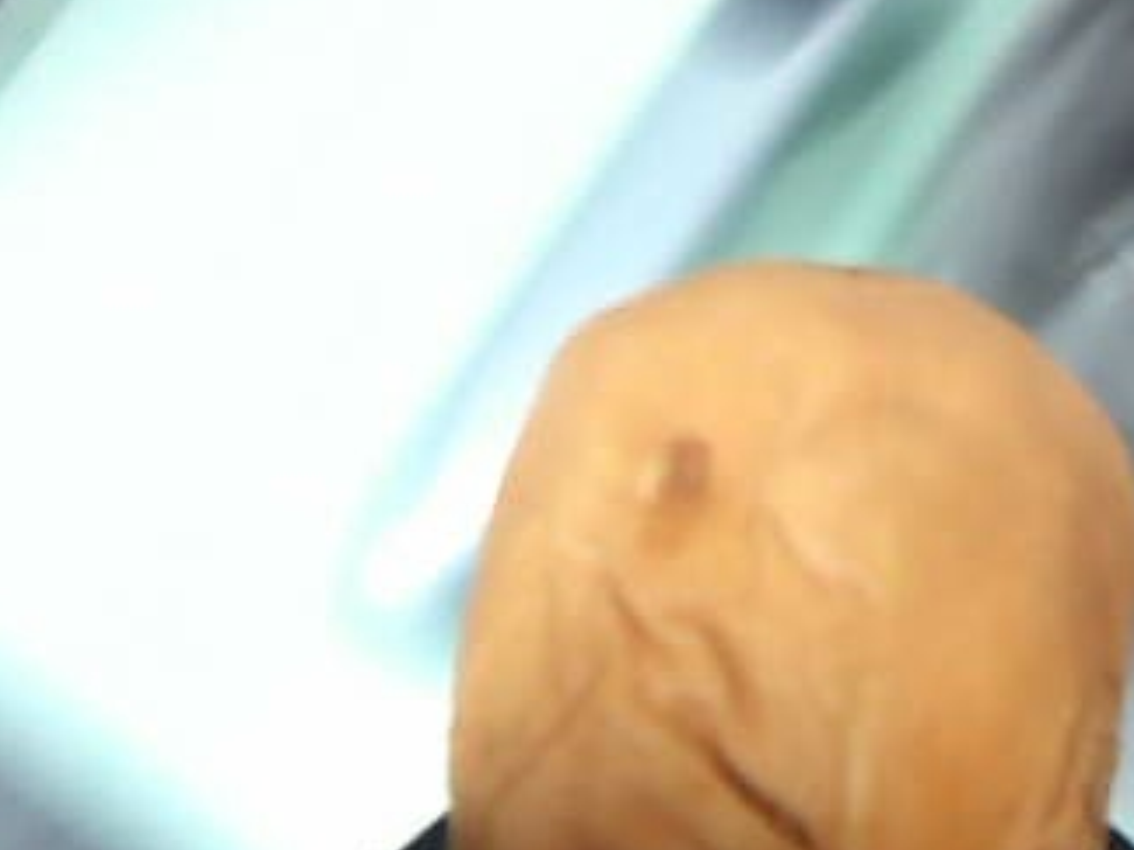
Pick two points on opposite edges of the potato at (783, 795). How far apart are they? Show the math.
True size ≈ 4.1 cm
Edges: (453, 781), (1103, 810)
Size in the image = √((1103 - 453)² + (810 - 781)²) = 651 px
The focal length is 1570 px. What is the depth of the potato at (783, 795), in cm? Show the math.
Distance = focal length × true size / size in the image = 1570 × 4.1 / 651 = 9.9 cm
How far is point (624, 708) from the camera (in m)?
0.096
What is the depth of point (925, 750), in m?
0.094
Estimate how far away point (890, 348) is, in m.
0.103
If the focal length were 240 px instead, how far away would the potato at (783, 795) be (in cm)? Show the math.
Distance = focal length × true size / size in the image = 240 × 4.1 / 651 = 1.5 cm
